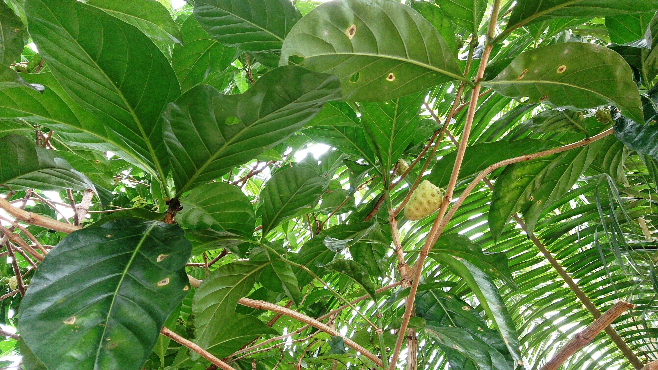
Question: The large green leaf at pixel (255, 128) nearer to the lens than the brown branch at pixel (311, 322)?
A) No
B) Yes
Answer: B

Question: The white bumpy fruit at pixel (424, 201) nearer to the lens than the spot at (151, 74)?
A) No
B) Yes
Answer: A

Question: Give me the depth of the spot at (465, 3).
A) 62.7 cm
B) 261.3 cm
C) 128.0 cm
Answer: A

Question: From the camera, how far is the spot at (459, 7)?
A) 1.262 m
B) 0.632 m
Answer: B

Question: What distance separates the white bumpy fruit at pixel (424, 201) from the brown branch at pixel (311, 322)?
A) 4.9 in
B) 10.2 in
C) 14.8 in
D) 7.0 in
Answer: B

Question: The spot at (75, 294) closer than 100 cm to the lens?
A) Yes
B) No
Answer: A

